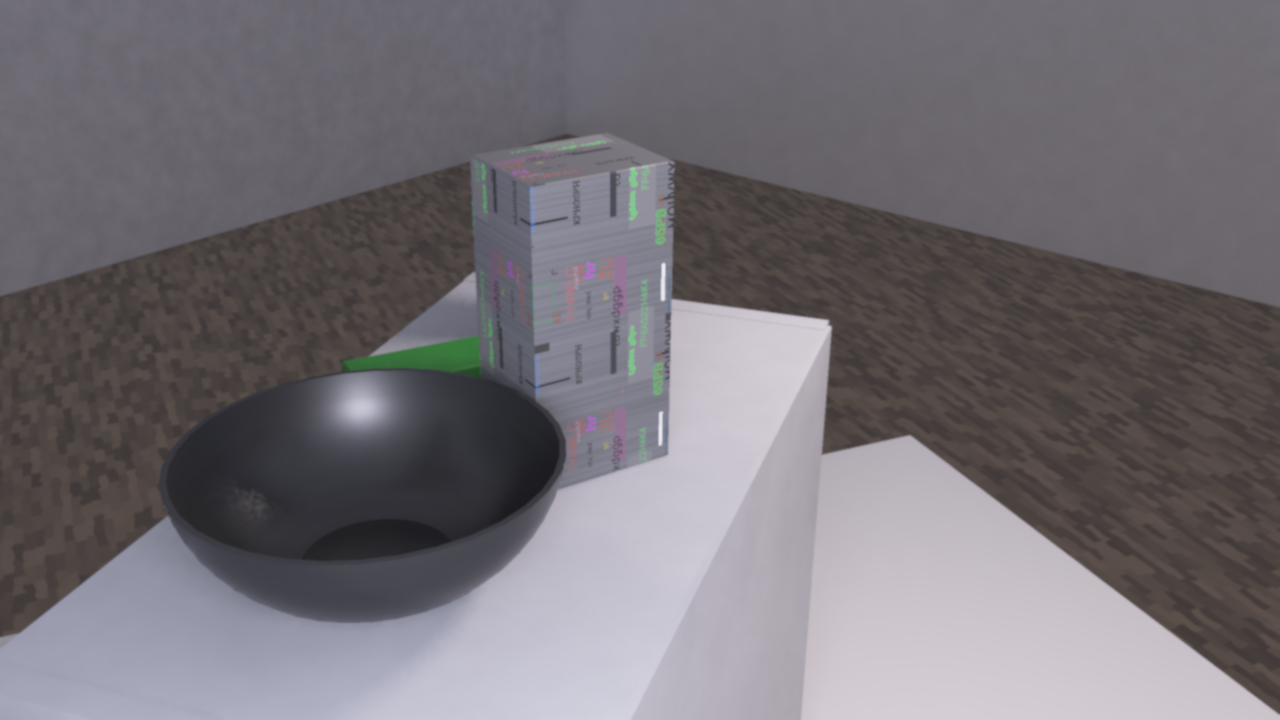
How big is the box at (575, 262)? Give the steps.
True span ~ 17.5 cm
Edge pixels: (570, 139), (586, 479)
Apparent span = sqrt((586 - 570)**2 + (479 - 139)**2) = 340 px
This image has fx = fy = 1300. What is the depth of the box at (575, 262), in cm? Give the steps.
Depth = focal length * true span / apparent span = 1300 * 17.5 / 340 = 66.9 cm
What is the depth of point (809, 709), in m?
1.170
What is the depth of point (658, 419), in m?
0.689
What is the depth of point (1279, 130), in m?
3.610
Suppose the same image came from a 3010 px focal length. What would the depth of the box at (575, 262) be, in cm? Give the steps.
Depth = focal length * true span / apparent span = 3010 * 17.5 / 340 = 154.9 cm
